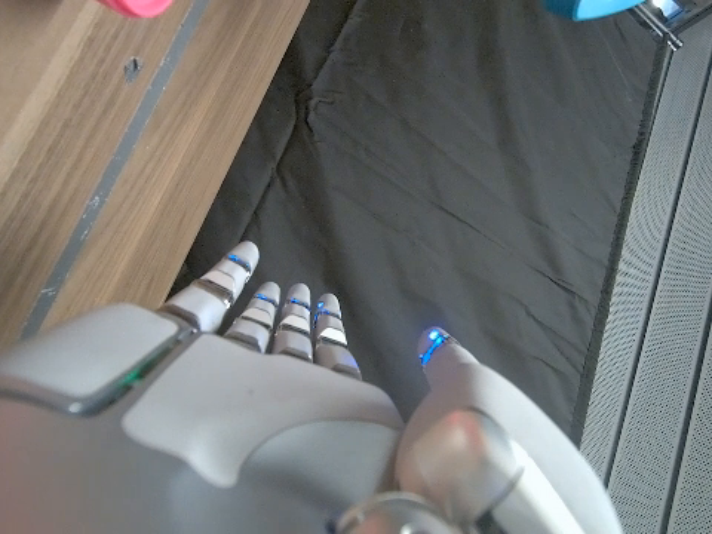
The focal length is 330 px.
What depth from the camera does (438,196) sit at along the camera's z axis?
0.65m

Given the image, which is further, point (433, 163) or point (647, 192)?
point (647, 192)

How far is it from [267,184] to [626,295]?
5.076 ft

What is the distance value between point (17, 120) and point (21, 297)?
10.2 centimetres

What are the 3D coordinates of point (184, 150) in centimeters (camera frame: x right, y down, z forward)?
(-17.0, -10.6, 32.8)

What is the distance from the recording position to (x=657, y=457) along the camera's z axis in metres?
1.11

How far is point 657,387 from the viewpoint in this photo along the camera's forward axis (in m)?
1.19

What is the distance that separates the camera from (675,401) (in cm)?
113.5

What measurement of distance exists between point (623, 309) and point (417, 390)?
1301 mm

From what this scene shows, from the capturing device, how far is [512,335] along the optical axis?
669 mm

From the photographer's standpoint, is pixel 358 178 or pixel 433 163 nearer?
pixel 358 178

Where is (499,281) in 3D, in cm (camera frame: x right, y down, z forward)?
(29.3, 2.7, 67.3)

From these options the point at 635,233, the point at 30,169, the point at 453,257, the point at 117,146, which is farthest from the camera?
the point at 635,233

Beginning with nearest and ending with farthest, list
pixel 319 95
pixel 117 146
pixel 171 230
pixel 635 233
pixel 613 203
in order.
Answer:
pixel 117 146, pixel 171 230, pixel 319 95, pixel 613 203, pixel 635 233

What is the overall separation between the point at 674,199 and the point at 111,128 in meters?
1.90

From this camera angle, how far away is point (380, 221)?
604 mm

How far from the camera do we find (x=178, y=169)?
0.33 meters

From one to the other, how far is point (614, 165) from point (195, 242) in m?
0.95

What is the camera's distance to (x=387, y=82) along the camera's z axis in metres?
0.64

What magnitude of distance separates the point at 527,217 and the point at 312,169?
0.47 m

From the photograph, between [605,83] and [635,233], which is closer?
[605,83]

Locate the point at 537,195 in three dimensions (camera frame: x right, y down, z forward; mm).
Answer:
(400, -146, 728)

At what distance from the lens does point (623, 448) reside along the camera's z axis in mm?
1216
